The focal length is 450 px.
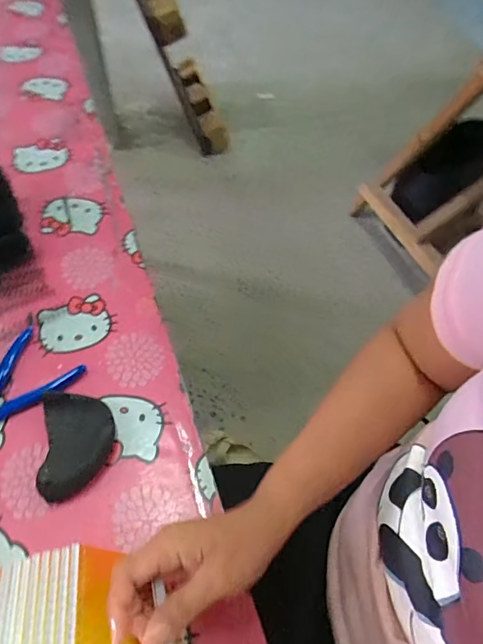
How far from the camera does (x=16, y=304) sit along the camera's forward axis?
51.3 centimetres

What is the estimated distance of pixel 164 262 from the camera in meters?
1.665

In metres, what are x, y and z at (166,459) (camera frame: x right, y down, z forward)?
(-0.072, 0.131, 0.418)

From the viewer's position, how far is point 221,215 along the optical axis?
187.3cm

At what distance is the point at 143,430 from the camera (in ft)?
1.428

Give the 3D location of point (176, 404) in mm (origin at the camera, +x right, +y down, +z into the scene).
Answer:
(-67, 85, 453)

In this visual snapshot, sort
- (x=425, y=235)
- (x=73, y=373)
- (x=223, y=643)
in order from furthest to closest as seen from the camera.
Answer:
(x=425, y=235) > (x=73, y=373) > (x=223, y=643)

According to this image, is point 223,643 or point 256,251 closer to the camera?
point 223,643

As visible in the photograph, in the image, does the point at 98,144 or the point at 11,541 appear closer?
the point at 11,541

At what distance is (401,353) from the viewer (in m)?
0.385

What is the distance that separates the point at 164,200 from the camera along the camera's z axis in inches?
73.72

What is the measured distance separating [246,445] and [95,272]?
2.857 ft

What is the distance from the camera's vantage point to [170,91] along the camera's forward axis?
2072 millimetres

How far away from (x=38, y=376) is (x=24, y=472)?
10.2 centimetres

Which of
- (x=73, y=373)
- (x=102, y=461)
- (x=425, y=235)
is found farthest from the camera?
(x=425, y=235)

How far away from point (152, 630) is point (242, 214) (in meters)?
1.761

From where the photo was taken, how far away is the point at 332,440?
0.345 metres

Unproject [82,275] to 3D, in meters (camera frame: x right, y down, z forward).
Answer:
(-0.192, -0.055, 0.545)

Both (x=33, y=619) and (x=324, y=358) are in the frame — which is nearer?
(x=33, y=619)

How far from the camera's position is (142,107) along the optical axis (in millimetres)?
2161

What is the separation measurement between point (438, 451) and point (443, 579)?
0.077 m

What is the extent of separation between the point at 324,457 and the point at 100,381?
244mm

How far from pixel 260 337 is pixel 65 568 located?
1318 mm
